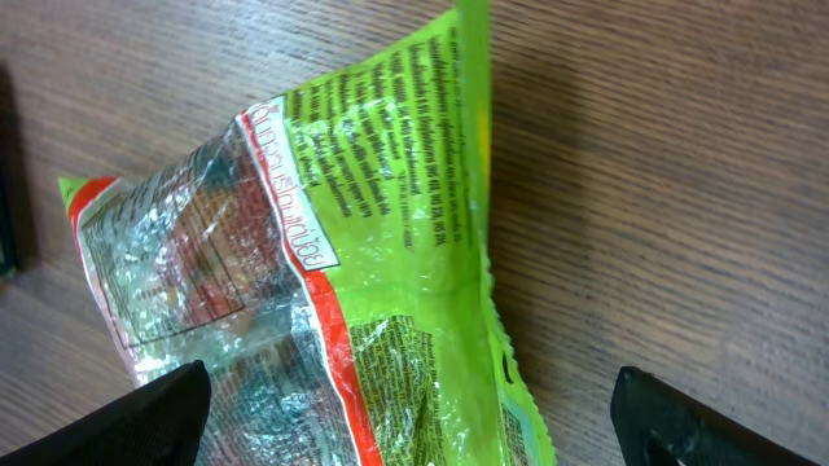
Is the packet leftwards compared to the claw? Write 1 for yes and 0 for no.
1

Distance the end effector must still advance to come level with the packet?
2.7 cm

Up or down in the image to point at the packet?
up

